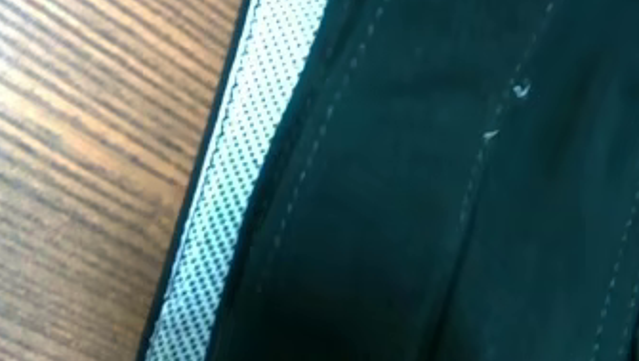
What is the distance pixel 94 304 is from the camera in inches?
4.61

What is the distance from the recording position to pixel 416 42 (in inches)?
5.11

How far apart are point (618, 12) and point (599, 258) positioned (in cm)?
5.6

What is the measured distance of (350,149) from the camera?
0.13 metres

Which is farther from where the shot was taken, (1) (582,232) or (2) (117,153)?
(1) (582,232)

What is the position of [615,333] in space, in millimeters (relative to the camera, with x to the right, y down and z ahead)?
(69, 36, 149)

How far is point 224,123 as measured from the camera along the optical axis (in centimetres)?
12.3

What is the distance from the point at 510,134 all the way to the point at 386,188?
0.03 meters

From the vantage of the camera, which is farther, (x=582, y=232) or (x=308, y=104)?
(x=582, y=232)

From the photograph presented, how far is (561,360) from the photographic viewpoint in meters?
0.14

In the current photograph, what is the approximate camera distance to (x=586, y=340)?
0.15 m

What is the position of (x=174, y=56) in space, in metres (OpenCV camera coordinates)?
(-0.029, -0.025, 0.122)

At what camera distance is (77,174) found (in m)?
0.12

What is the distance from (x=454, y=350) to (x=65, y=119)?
93 millimetres

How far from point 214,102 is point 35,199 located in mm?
39

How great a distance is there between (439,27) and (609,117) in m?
0.05

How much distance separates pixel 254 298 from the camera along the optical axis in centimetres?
12.1

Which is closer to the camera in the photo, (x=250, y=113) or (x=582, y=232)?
(x=250, y=113)

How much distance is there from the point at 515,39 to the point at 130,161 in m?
0.09

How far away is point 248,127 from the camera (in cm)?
12.3

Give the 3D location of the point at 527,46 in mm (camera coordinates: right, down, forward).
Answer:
(44, -29, 139)
